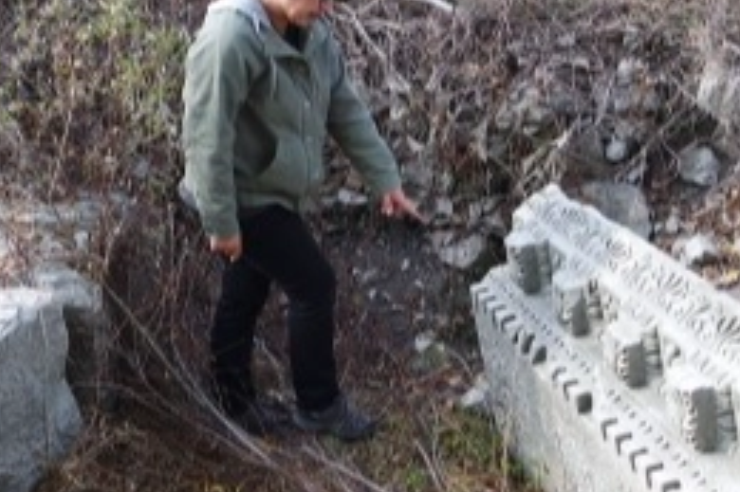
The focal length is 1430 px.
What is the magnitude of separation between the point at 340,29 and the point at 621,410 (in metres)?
2.45

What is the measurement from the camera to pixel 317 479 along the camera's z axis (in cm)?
427

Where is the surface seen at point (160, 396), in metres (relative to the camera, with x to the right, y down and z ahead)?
(-0.66, 0.47, 4.46)

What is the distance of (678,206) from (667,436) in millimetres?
2038

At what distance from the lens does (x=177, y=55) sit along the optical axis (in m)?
5.27

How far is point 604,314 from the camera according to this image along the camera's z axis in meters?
3.94

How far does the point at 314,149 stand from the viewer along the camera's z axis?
4.13 meters

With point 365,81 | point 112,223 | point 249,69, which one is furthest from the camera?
point 365,81

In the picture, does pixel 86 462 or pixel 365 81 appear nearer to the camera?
pixel 86 462

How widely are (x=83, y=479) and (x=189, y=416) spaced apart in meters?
0.52

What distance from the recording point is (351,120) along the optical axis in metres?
4.35

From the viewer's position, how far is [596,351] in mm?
3956

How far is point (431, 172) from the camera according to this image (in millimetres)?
5419

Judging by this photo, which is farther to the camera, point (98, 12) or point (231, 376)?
point (98, 12)

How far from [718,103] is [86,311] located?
8.36ft

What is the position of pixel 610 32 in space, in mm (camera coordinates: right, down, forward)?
(929, -834, 5718)

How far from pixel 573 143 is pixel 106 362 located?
80.6 inches

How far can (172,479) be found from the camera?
4.26 m

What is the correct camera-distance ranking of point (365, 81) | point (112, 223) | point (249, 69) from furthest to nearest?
point (365, 81)
point (112, 223)
point (249, 69)

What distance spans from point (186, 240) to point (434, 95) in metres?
1.16

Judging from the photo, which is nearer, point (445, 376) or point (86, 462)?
point (86, 462)

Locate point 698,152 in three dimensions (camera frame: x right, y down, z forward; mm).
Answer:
(1213, -352, 5511)

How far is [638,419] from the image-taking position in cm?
365
